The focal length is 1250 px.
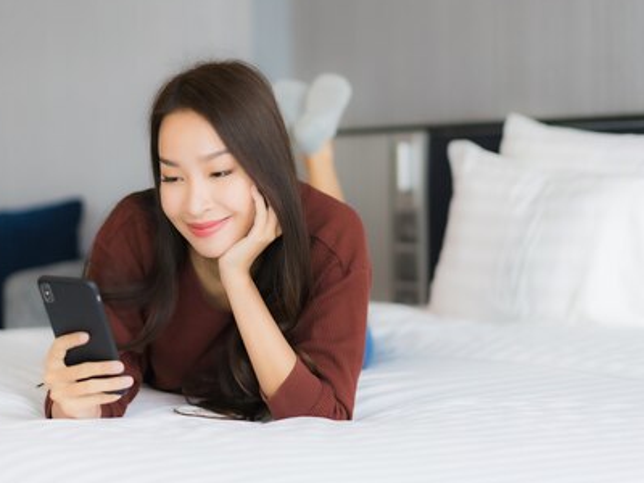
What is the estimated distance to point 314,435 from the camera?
59.0 inches

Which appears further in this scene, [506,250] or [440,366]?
[506,250]

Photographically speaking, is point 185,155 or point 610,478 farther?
point 185,155

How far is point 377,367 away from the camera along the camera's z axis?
2279 millimetres

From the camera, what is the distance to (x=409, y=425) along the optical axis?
1.61 m

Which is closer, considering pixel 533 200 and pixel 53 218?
pixel 533 200

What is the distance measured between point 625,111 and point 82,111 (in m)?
2.25

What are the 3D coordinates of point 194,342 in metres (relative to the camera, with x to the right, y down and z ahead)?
(-0.20, 0.16, 1.98)

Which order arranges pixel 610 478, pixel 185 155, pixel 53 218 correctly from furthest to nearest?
pixel 53 218 > pixel 185 155 > pixel 610 478

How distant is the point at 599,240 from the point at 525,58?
95 centimetres

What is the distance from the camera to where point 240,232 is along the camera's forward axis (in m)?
1.81

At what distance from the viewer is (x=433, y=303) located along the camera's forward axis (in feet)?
9.87

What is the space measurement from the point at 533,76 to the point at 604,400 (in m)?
1.73

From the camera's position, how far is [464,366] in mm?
2218

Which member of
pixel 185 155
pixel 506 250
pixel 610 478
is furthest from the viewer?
pixel 506 250

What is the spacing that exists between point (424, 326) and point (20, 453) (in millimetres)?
1409

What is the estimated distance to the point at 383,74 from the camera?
3.90 metres

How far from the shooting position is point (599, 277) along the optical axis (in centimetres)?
262

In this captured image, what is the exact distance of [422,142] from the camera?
367cm

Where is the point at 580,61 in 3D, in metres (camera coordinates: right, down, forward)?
(0.68, -0.47, 3.30)

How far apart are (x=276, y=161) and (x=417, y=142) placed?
193cm

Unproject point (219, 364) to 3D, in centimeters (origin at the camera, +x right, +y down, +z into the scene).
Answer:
(-16, 19, 194)

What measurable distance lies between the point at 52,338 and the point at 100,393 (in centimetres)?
92
